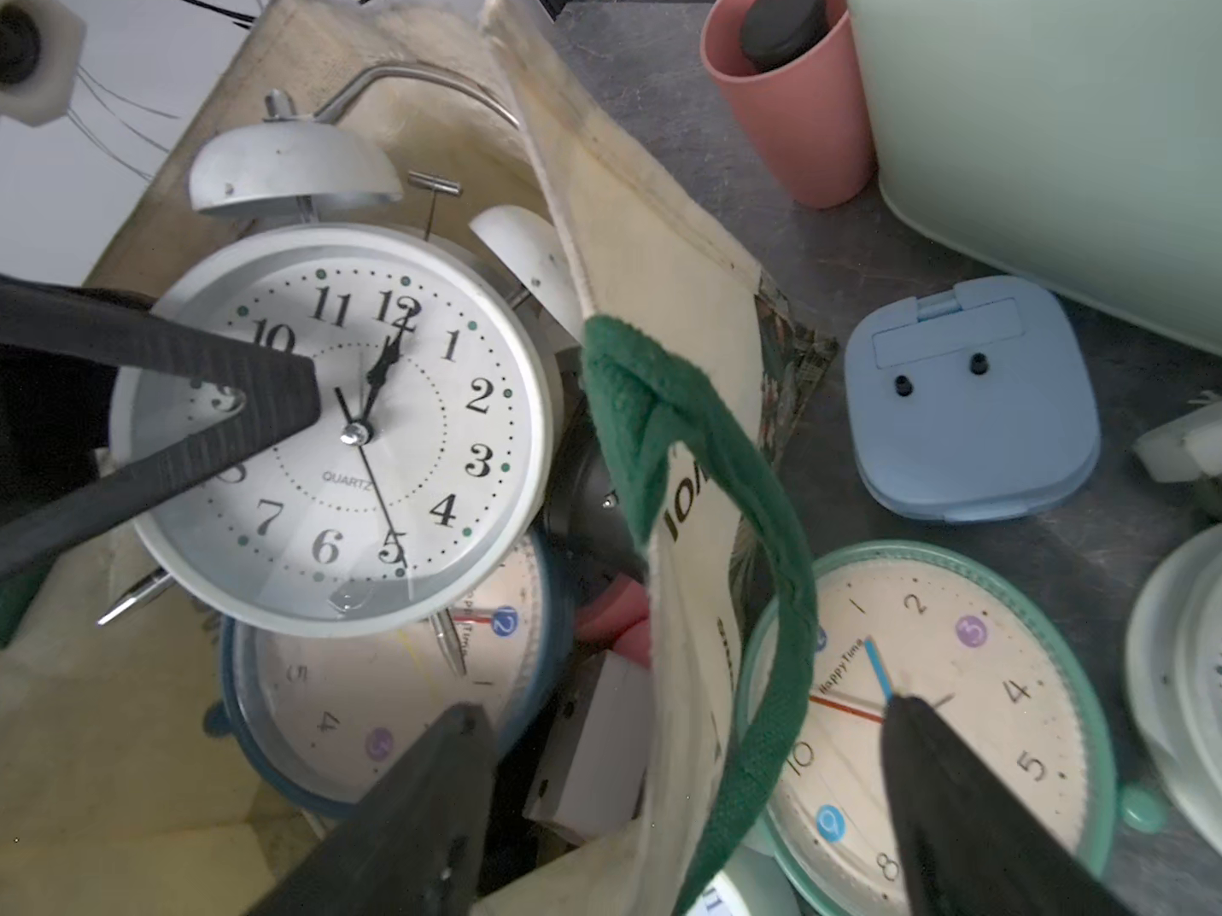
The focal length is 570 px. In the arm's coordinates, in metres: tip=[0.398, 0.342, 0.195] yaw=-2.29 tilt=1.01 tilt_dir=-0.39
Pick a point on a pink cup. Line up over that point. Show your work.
Pink cup: at (797, 107)
Going straight down, the gripper lands at: (865, 719)
Error right in the picture: about 0.011 m, after correcting for the viewing angle (in raw pixels, the point is left of the landing spot)
Error up in the picture: about 0.236 m
Picture right, in the arm's axes = (cos(yaw), sin(yaw)) = (cos(-2.29), sin(-2.29)) = (-0.659, -0.752)
Picture up, in the arm's axes = (-sin(yaw), cos(yaw)) = (0.752, -0.659)
Move = error right * picture right + error up * picture up = 0.011 * (-0.659, -0.752) + 0.236 * (0.752, -0.659) = (0.170, -0.164) m
Goal = tip + move = (0.398, 0.342) + (0.170, -0.164) = (0.568, 0.178) m
Length of the move = sqrt(0.170^2 + (-0.164)^2) = 0.236 m
Lined up to begin with (within 0.02 m)? 0.236 >= 0.02, so no
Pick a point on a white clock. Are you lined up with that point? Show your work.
White clock: at (358, 526)
Going straight down, the gripper lands at: (865, 719)
Error right in the picture: about -0.106 m
Error up in the picture: about 0.045 m
Picture right, in the arm's axes = (cos(yaw), sin(yaw)) = (cos(-2.29), sin(-2.29)) = (-0.659, -0.752)
Picture up, in the arm's axes = (-sin(yaw), cos(yaw)) = (0.752, -0.659)
Move = error right * picture right + error up * picture up = -0.106 * (-0.659, -0.752) + 0.045 * (0.752, -0.659) = (0.104, 0.050) m
Goal = tip + move = (0.398, 0.342) + (0.104, 0.050) = (0.502, 0.392) m
Length of the move = sqrt(0.104^2 + 0.050^2) = 0.115 m
Lined up (within 0.02 m)? 0.115 >= 0.02, so no
